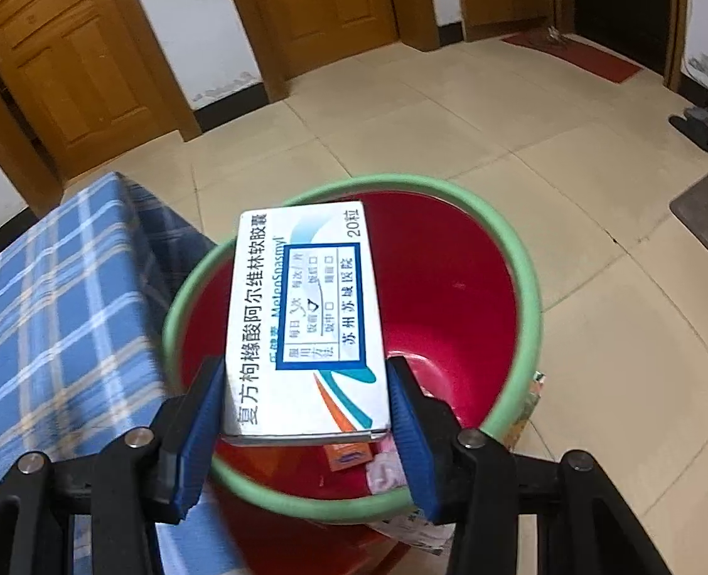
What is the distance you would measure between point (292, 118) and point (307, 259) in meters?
1.551

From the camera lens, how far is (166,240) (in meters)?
0.455

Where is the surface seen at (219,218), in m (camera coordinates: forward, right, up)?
(1.173, -0.430, 0.221)

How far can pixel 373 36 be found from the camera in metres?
1.812

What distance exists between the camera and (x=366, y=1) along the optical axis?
1.654 meters

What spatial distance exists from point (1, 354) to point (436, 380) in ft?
1.449

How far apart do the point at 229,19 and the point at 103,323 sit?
158.8cm

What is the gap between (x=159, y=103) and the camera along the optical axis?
1.558m

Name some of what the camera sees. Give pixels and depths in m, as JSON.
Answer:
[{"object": "white medicine box", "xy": [309, 321], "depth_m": 0.118}]

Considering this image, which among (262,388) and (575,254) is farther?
(575,254)

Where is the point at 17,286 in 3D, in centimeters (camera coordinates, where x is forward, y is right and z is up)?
(27.9, -33.6, -0.4)

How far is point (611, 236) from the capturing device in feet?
2.810

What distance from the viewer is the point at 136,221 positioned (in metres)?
0.359

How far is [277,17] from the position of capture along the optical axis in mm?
1516

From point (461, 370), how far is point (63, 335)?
38.1 centimetres

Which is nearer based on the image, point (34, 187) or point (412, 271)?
point (412, 271)

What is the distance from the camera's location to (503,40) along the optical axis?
5.749 feet

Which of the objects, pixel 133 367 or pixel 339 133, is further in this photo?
pixel 339 133
